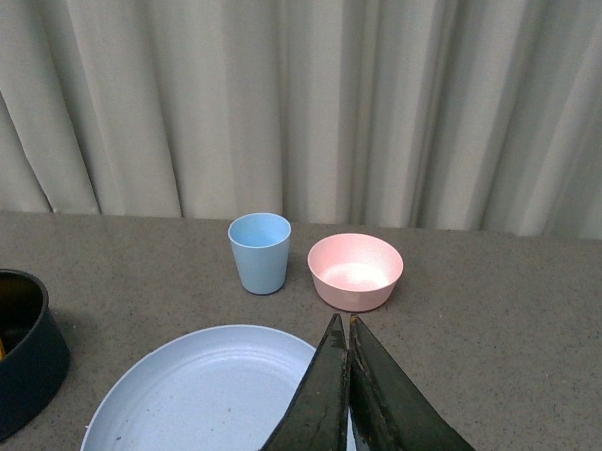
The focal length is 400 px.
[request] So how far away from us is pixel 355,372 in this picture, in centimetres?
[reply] 8.0 centimetres.
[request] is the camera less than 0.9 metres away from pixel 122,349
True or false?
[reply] True.
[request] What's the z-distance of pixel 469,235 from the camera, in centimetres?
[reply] 64.5 centimetres.
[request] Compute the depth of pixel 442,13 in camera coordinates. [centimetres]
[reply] 51.4 centimetres.
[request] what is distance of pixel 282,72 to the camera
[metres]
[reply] 0.579 metres.
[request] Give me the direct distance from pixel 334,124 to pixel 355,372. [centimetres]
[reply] 54.3 centimetres.
